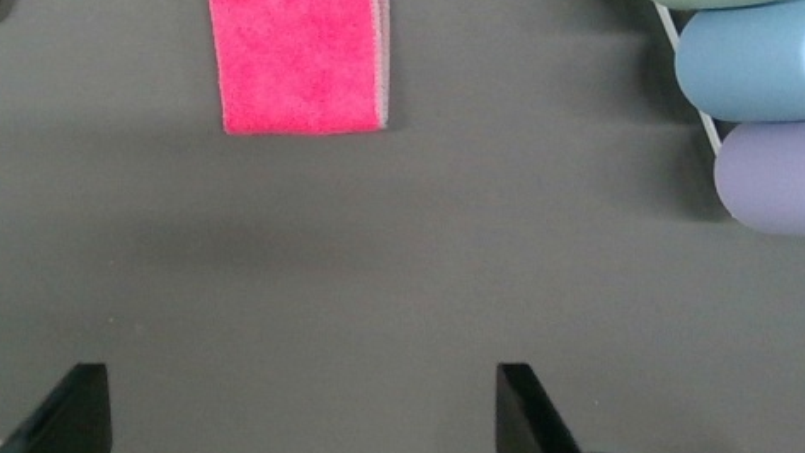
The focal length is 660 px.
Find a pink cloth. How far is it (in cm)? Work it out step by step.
Location: (300, 28)
Edges: (216, 46), (387, 46)
Size in the image = 387 − 216 = 171 px
Physical size ≈ 12.2 cm
Distance from the camera = focal length × physical size / size in the image = 660 × 12.2 / 171 = 47.1 cm
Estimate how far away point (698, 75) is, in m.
0.391
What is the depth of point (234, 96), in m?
0.482
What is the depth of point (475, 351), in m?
0.530
